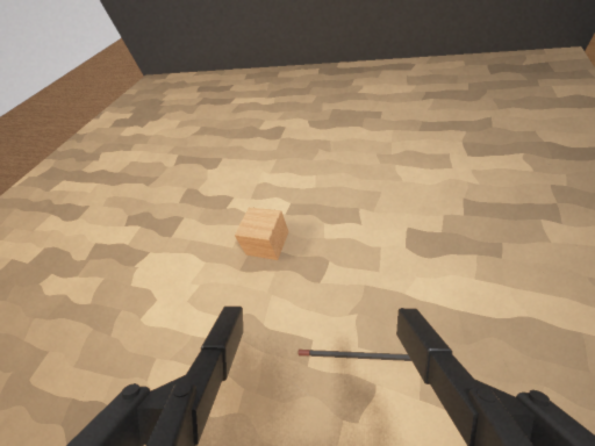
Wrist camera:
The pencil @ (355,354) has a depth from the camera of 0.339 metres.
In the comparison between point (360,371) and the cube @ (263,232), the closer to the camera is point (360,371).
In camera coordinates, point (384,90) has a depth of 0.709 metres.
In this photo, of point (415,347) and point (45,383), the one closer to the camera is point (415,347).
